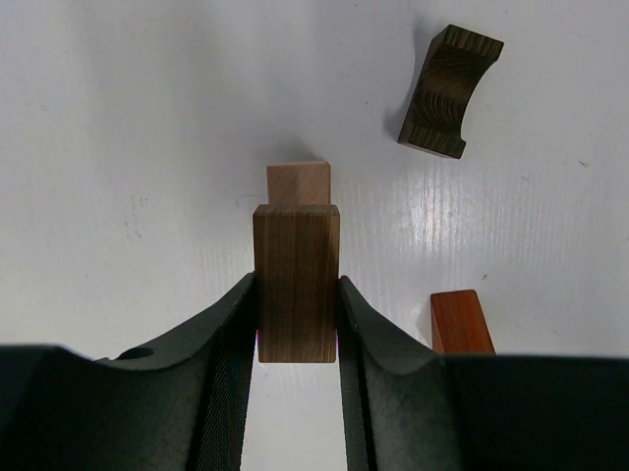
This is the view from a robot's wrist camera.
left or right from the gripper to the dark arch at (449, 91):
Right.
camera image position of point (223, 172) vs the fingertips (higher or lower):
Higher.
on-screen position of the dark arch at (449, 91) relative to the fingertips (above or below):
Above.
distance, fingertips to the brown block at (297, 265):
1.7 cm.
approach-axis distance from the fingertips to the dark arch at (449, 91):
10.9 cm.
